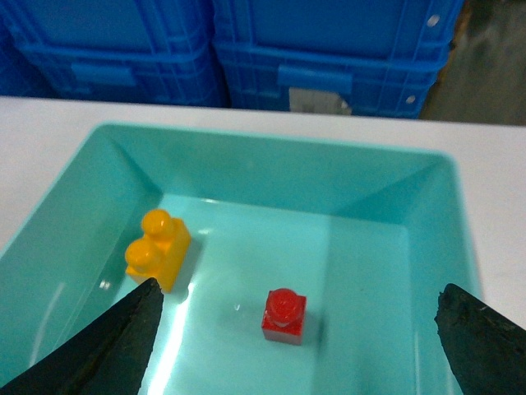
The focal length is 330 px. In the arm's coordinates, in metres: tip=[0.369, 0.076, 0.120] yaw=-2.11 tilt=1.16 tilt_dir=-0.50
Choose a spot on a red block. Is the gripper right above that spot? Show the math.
Red block: pixel (283, 316)
Where the gripper would land: (301, 382)
Offset right in the image ≈ -0.011 m
Offset up in the image ≈ 0.034 m
Image right, in the arm's axes = (cos(yaw), sin(yaw)) = (cos(-2.11), sin(-2.11)) = (-0.513, -0.858)
Image up, in the arm's axes = (-sin(yaw), cos(yaw)) = (0.858, -0.513)
Move = offset right × image right + offset up × image up = -0.011 × (-0.513, -0.858) + 0.034 × (0.858, -0.513) = (0.035, -0.008) m
Goal = tip + move = (0.369, 0.076) + (0.035, -0.008) = (0.404, 0.068) m
Distance to move = √(0.035² + (-0.008)²) = 0.036 m
Lined up (within 0.02 m)? 0.036 ≥ 0.02, so no
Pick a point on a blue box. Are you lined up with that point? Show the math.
Blue box: pixel (412, 30)
Where the gripper would land: (301, 382)
Offset right in the image ≈ 0.146 m
Offset up in the image ≈ 0.358 m
Image right, in the arm's axes = (cos(yaw), sin(yaw)) = (cos(-2.11), sin(-2.11)) = (-0.513, -0.858)
Image up, in the arm's axes = (-sin(yaw), cos(yaw)) = (0.858, -0.513)
Move = offset right × image right + offset up × image up = 0.146 × (-0.513, -0.858) + 0.358 × (0.858, -0.513) = (0.232, -0.309) m
Goal = tip + move = (0.369, 0.076) + (0.232, -0.309) = (0.601, -0.233) m
Distance to move = √(0.232² + (-0.309)²) = 0.386 m
Lined up (within 0.02 m)? 0.386 ≥ 0.02, so no
